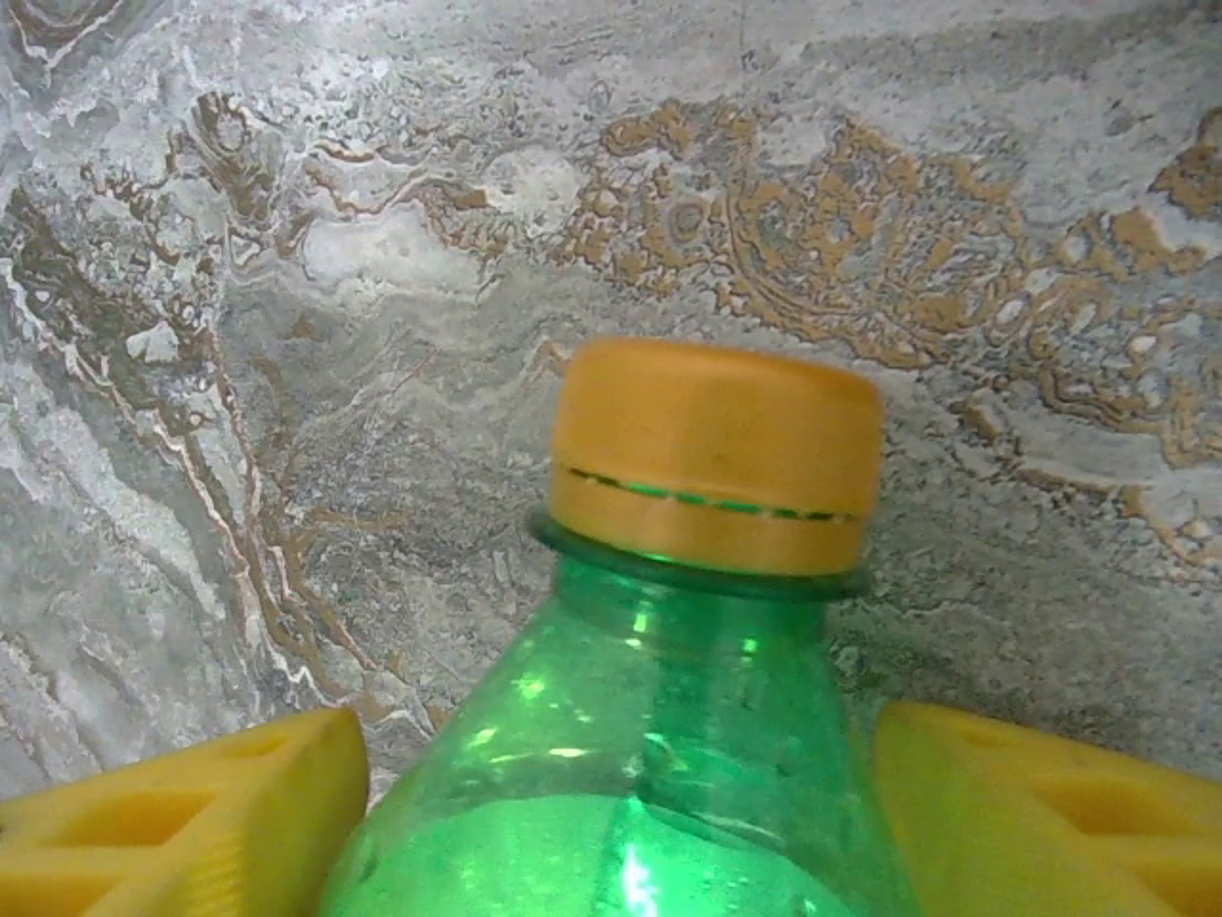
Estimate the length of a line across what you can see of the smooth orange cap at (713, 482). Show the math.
True size: about 2.0 cm
Edges: (700, 571), (733, 348)
Size in the image = sqrt((733 - 700)^2 + (571 - 348)^2) = 225 px
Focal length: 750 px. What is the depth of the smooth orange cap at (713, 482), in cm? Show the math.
Depth = focal length * true size / size in the image = 750 * 2.0 / 225 = 6.7 cm
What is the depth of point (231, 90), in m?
0.141
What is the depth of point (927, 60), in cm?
8.9
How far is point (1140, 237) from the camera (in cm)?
8.1
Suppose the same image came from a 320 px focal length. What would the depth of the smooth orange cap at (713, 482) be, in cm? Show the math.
Depth = focal length * true size / size in the image = 320 * 2.0 / 225 = 2.8 cm
